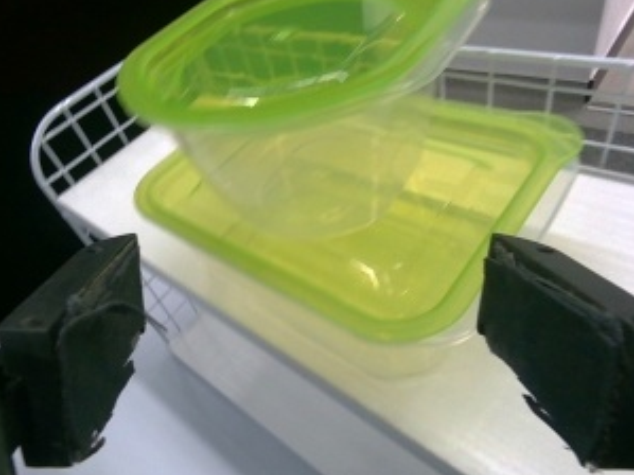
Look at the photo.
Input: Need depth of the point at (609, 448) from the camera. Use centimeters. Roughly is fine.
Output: Roughly 7 centimeters from the viewpoint.
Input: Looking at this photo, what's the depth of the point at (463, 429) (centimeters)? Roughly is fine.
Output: About 15 centimeters.
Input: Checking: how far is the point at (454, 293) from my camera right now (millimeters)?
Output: Somewhere near 131 millimeters.
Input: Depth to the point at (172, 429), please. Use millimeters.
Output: About 387 millimeters.
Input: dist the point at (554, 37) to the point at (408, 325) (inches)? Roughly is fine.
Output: It's about 65 inches.
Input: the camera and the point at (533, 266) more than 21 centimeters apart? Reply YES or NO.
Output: NO.
